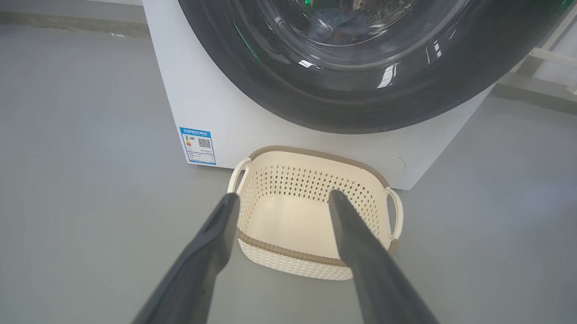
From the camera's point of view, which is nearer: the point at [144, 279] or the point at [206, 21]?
point at [206, 21]
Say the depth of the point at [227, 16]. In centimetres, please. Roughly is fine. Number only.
30
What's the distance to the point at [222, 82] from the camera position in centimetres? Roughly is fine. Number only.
39
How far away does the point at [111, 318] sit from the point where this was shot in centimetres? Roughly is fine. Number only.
35
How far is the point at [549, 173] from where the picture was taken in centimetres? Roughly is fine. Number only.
74
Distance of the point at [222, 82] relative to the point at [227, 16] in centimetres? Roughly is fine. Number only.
11
